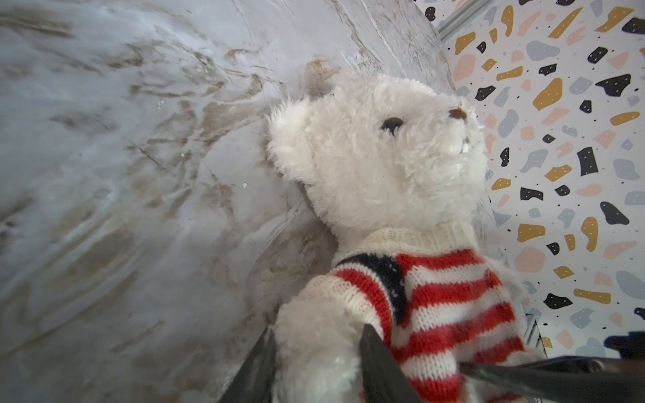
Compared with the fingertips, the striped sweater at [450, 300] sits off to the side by 6.5 centimetres to the right.
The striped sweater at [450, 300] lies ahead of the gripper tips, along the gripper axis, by 1.8 centimetres.
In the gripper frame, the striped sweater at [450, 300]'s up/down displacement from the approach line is 0.3 centimetres up.
